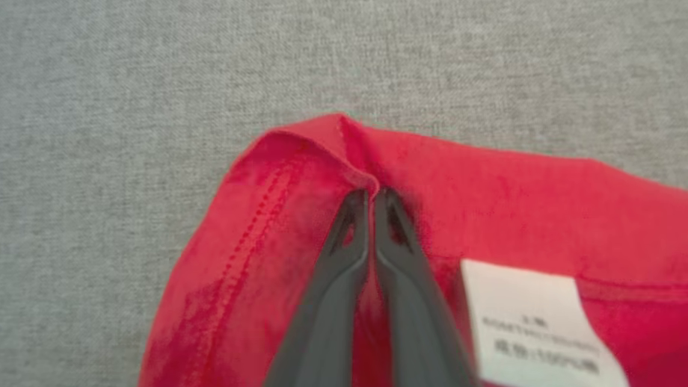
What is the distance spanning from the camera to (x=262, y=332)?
10.4cm

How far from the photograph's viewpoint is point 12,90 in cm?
12.3

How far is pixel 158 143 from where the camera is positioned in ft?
0.373

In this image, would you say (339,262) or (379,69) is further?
(379,69)

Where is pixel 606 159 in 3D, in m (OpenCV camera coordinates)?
(0.075, -0.010, 0.100)

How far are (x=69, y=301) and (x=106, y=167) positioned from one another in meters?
0.041

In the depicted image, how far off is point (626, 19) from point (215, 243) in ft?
0.467

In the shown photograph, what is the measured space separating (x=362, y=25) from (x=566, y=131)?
6.9 centimetres

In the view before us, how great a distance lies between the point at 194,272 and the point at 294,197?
0.035 m

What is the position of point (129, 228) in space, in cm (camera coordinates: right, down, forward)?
(-6.4, 1.1, 11.1)

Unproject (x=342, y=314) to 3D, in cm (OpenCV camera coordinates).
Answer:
(0.0, 2.3, 7.1)

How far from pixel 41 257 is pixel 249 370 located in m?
0.073

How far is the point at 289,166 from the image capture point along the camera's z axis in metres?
0.108

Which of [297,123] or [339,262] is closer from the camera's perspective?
[339,262]

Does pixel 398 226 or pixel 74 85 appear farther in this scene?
pixel 74 85

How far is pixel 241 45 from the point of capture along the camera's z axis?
0.116 m

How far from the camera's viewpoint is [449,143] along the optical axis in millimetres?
103

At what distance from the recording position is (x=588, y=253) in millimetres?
95

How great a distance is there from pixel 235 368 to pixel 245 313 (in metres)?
0.015

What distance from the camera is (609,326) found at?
3.68 inches

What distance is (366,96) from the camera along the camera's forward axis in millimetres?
109
